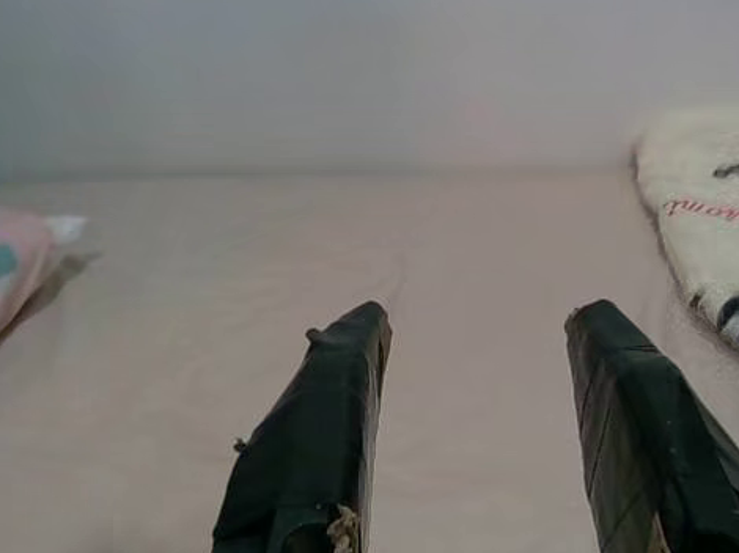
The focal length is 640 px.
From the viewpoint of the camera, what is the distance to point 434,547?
1.571 ft

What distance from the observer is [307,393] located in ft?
0.25

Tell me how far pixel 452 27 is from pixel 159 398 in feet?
1.99

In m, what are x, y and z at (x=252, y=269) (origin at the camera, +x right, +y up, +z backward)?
(-0.149, 0.010, -0.834)

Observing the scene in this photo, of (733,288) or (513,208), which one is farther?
(513,208)

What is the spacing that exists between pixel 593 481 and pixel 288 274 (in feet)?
2.42

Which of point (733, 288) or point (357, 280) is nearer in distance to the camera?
point (733, 288)

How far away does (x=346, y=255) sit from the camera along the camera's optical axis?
82.6 cm

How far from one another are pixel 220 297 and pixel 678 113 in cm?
66.6

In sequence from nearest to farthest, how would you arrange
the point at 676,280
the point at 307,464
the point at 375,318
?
the point at 307,464, the point at 375,318, the point at 676,280

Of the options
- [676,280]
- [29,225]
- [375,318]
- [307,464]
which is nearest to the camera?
[307,464]

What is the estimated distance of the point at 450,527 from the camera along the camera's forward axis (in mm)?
491

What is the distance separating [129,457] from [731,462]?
616 mm

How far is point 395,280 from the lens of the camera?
2.523ft

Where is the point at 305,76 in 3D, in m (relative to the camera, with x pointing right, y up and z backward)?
(-0.094, 0.301, -0.954)

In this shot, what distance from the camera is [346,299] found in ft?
2.48

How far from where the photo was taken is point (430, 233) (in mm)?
835

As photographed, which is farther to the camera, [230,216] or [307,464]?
[230,216]

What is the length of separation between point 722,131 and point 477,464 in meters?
0.59

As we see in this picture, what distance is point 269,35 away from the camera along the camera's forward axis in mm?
932

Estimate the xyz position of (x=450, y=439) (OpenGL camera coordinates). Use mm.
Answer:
(71, -141, -557)

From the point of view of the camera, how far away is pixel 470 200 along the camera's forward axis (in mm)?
888

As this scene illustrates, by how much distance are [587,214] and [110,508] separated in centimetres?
63.1
